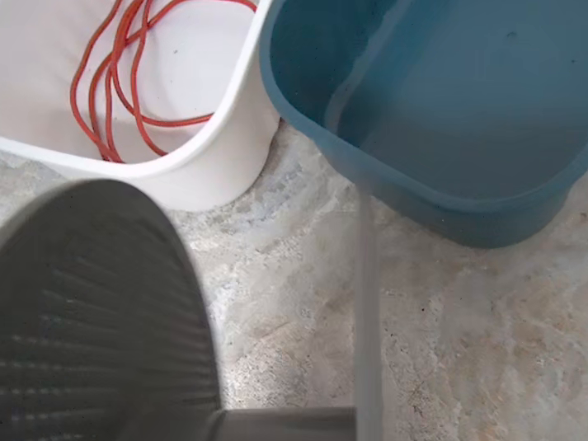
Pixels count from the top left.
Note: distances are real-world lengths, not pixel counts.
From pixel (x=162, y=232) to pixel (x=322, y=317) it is 14.2cm.
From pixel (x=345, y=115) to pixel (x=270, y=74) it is 6.6cm.
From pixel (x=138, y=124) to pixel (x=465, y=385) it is 22.3cm.
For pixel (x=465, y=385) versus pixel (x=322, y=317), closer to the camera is pixel (x=465, y=385).
